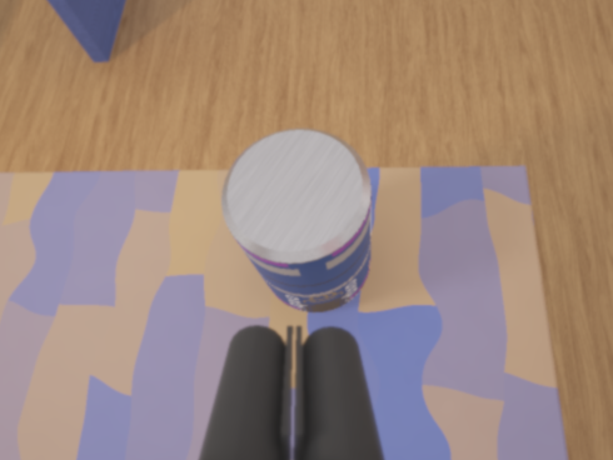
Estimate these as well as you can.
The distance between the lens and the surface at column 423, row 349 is 29.9 cm.
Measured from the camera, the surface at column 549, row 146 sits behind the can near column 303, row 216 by 91.7 cm.
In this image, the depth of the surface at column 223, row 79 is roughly 134.3 cm.
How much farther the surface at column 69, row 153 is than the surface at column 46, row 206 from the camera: 93.4 cm.
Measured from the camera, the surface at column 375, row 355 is 30.0 cm away.
